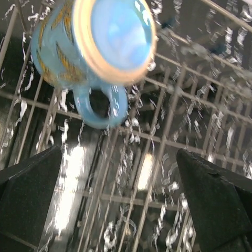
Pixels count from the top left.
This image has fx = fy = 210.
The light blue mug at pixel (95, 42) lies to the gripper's left.
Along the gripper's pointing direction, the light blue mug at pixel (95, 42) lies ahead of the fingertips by 0.059m.
